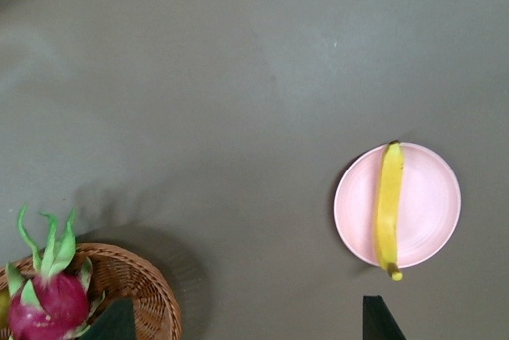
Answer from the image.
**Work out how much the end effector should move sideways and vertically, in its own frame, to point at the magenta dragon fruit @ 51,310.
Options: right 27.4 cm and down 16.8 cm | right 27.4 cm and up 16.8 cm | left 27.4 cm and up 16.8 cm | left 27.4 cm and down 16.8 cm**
left 27.4 cm and down 16.8 cm

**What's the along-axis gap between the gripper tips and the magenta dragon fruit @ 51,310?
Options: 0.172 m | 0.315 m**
0.315 m

